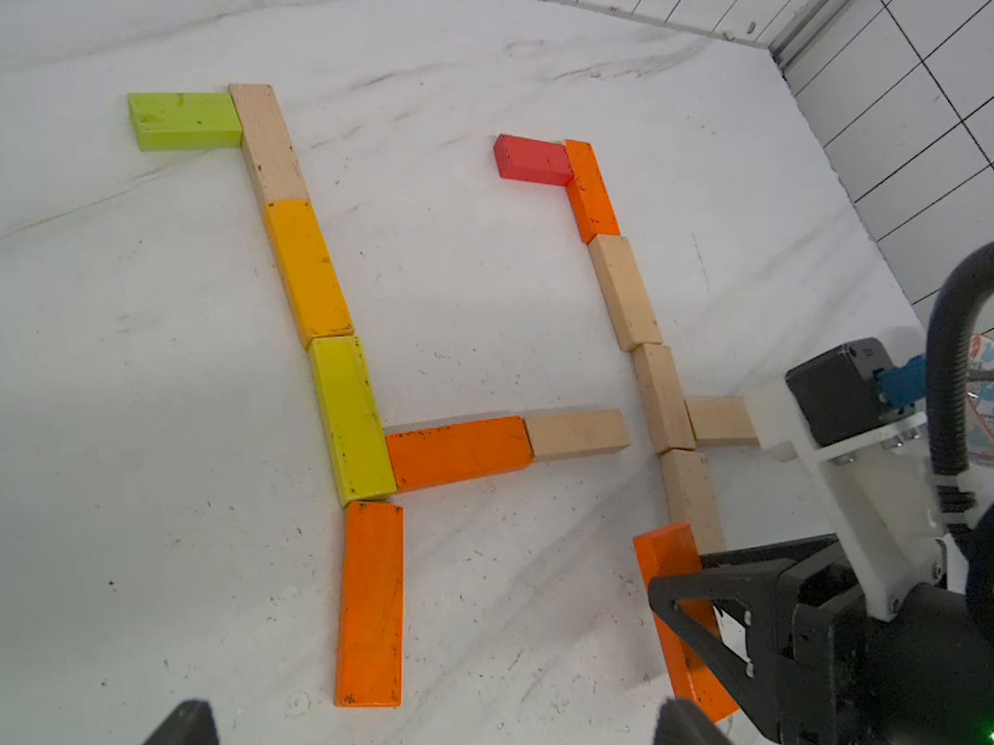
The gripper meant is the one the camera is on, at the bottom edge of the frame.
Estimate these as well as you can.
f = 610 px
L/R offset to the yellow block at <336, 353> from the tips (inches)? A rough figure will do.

Left: 2 inches.

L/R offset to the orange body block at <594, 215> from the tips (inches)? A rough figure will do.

Right: 5 inches.

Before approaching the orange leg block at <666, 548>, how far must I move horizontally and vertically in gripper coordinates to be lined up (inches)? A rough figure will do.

It's 5 inches right and 5 inches down.

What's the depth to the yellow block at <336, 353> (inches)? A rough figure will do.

13 inches.

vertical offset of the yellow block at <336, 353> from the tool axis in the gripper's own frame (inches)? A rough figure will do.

Shift 2 inches down.

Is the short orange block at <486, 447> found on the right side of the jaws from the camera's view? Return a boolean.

True

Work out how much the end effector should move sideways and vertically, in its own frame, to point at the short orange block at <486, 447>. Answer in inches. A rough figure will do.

Right: 1 inch; down: 4 inches.

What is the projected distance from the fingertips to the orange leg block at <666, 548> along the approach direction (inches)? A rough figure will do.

7 inches.

